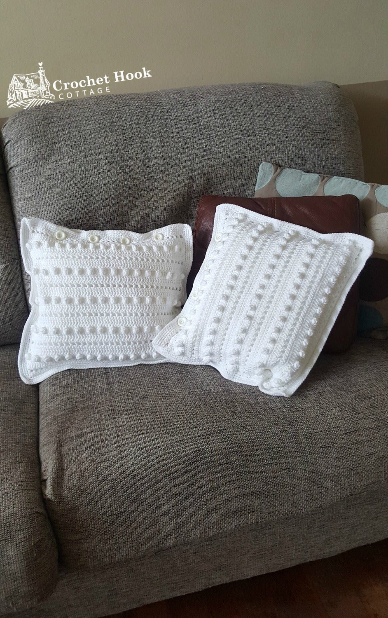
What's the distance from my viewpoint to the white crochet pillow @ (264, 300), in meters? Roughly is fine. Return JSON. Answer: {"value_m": 1.56}
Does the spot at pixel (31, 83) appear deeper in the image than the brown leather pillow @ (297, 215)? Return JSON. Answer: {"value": true}
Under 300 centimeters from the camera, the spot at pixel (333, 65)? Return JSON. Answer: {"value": true}
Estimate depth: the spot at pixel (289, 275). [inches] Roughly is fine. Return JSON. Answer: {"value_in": 62}
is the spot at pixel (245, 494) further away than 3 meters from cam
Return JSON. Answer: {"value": false}
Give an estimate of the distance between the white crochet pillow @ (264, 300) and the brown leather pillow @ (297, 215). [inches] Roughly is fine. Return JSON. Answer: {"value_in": 10}
